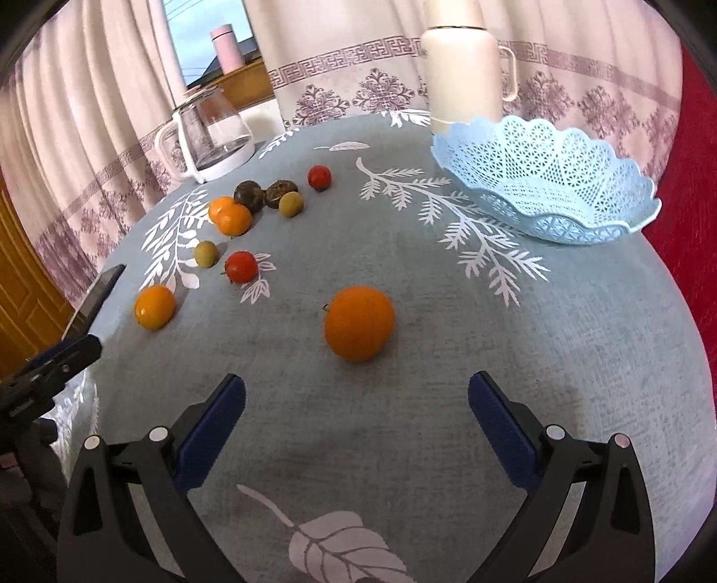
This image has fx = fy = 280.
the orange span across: 4 cm
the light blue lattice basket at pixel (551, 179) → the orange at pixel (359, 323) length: 27 cm
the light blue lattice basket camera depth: 22 cm
